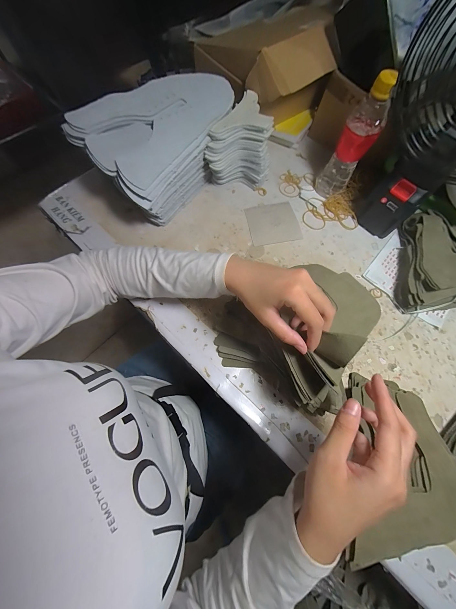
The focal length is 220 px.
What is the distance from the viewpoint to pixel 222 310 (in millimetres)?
368

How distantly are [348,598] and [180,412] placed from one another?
374 millimetres

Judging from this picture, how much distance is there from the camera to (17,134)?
1667 mm

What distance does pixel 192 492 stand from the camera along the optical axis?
351 mm

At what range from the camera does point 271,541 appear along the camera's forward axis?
207mm

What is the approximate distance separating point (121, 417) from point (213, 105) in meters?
0.479

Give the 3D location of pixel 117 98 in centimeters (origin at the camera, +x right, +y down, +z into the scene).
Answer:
(-19.1, -35.4, 38.5)

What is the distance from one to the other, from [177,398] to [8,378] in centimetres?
27.5

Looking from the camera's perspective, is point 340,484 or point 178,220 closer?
point 340,484

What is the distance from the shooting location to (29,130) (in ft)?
5.450

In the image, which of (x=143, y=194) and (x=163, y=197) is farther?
(x=163, y=197)

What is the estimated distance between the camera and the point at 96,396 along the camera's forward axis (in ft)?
0.696

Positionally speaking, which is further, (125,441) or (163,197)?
(163,197)

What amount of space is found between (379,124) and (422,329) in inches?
12.98

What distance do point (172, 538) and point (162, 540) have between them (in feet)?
0.040

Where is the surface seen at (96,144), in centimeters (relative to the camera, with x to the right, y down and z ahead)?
(-20.3, -24.7, 34.5)

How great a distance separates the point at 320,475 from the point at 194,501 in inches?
10.92

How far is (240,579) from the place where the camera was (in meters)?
0.217

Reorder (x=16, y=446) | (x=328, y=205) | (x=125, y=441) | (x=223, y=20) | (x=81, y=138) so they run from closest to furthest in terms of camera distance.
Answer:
(x=16, y=446) → (x=125, y=441) → (x=81, y=138) → (x=328, y=205) → (x=223, y=20)

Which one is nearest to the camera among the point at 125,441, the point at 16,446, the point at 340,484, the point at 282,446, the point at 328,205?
the point at 16,446

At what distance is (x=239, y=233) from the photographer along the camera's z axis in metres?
0.431

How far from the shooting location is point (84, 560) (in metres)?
0.137

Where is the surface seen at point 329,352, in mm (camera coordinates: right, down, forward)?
(107, 50, 234)
